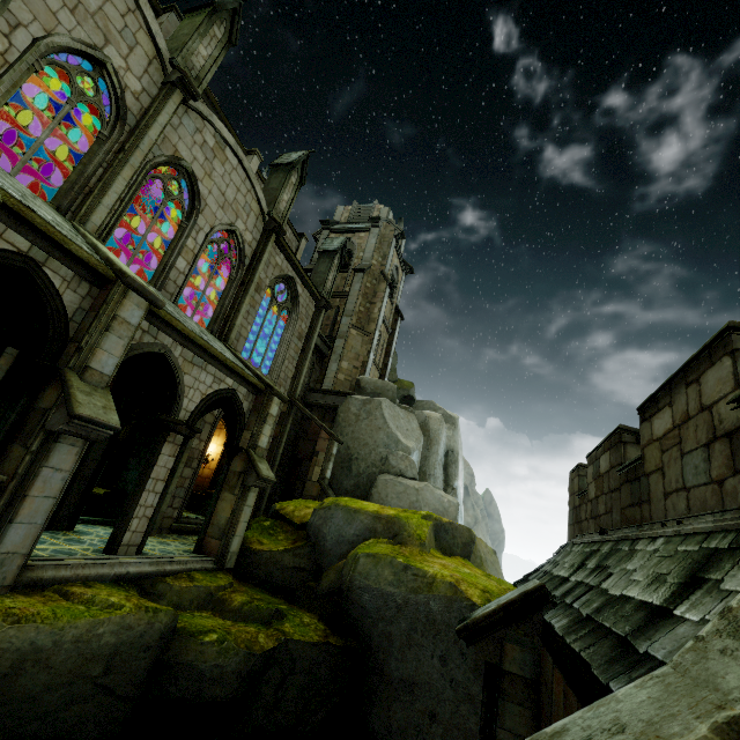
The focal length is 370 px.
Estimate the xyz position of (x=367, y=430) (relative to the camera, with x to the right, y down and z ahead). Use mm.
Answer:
(-154, 3230, 19688)

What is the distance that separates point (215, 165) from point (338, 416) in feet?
42.8

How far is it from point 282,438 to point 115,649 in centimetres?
1287

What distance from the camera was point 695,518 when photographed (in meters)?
4.07

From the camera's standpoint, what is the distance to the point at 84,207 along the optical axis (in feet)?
31.0

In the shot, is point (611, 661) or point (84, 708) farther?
point (84, 708)

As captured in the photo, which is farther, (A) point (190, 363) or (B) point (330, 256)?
(B) point (330, 256)

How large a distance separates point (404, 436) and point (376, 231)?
52.3 feet

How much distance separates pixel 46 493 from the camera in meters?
6.26

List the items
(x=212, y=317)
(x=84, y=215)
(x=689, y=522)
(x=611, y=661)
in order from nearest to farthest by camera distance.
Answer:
(x=611, y=661), (x=689, y=522), (x=84, y=215), (x=212, y=317)

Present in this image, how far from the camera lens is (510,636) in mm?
5715

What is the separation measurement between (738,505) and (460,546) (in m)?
9.88

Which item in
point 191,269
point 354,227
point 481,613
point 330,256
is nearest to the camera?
point 481,613

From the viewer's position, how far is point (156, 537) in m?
12.1

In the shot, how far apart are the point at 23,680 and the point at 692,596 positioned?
8.06 metres

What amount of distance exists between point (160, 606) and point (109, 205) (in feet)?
32.1

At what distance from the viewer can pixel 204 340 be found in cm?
1006

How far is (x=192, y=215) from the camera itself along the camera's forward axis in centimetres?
1305

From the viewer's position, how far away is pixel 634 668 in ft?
8.22

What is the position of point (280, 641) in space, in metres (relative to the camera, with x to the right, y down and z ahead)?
(-1.94, 5.87, 8.02)

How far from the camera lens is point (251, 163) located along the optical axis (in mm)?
19391

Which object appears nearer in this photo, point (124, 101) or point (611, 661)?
point (611, 661)

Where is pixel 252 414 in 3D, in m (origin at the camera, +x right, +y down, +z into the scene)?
(-3.97, 1.51, 12.52)
